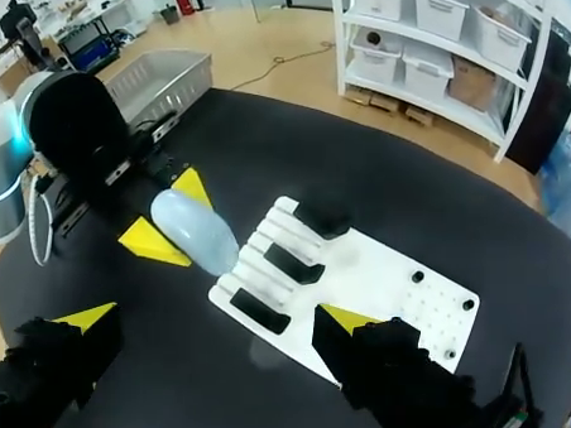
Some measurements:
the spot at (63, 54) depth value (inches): 73.4
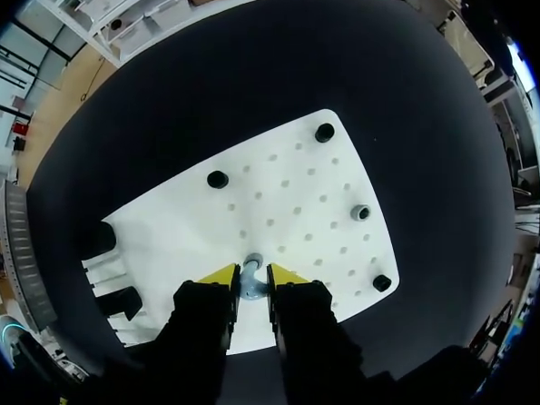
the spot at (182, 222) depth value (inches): 5.1
